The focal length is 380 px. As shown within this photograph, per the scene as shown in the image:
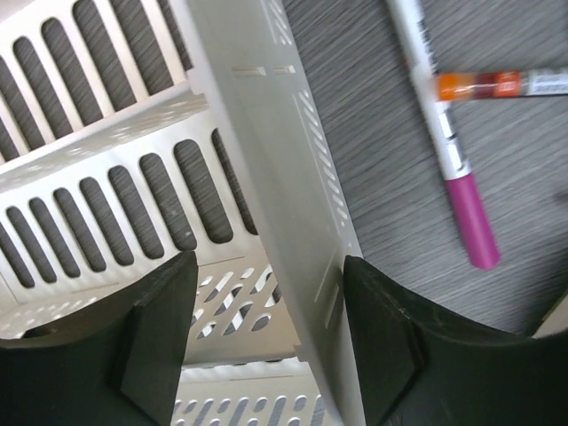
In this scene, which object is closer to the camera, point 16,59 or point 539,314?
point 539,314

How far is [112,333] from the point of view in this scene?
0.07 metres

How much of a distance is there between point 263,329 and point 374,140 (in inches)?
3.74

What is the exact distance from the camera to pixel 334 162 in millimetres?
181

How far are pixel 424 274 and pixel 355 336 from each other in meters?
0.08

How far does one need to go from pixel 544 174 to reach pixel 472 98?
51mm

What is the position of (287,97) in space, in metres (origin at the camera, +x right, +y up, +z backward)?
(0.001, 0.040, -0.134)

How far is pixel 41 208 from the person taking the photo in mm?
241

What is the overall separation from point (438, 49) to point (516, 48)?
0.090ft

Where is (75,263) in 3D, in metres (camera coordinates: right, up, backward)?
(-0.138, -0.033, -0.250)

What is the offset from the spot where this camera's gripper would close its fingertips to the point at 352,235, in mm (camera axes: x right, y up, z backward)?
(39, 8, -33)

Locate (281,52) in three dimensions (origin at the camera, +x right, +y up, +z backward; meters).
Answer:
(-0.001, 0.059, -0.141)

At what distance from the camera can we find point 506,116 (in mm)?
155

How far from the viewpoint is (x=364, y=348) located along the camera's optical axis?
113 millimetres

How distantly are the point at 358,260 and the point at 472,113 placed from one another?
0.267 feet

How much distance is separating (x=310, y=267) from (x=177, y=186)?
0.12 metres

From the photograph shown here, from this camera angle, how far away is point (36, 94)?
0.702 feet

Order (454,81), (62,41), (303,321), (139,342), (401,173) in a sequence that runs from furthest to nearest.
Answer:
(62,41) > (401,173) > (454,81) > (303,321) > (139,342)

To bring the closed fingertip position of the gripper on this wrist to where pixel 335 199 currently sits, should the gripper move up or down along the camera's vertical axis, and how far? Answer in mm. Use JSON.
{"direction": "up", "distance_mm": 25}

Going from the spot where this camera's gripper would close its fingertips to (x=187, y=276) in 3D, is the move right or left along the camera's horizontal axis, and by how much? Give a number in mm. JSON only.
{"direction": "left", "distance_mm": 26}

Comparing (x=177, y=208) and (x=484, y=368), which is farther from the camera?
(x=177, y=208)

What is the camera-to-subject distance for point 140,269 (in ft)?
0.78

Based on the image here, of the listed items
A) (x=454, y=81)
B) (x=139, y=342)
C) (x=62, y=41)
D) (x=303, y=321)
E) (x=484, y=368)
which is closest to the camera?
(x=484, y=368)

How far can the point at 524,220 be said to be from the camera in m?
0.17

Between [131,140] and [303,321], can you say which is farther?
[131,140]

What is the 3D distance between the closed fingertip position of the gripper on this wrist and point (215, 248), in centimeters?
7.4

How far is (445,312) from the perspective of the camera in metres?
0.09
